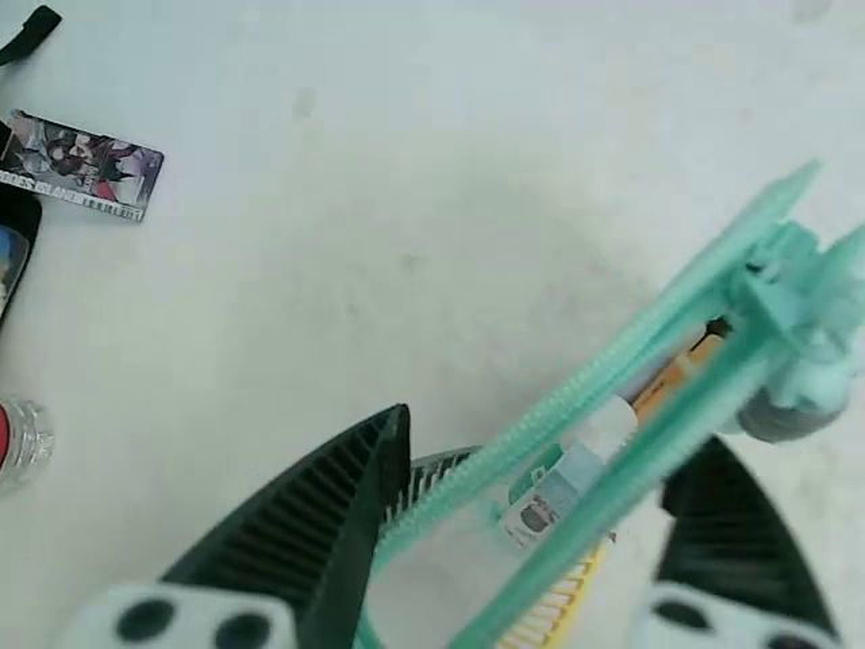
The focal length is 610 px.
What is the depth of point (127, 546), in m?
0.360
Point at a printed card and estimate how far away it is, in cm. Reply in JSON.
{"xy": [85, 165], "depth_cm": 34.4}
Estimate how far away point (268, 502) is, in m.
0.100
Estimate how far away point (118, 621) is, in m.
0.073
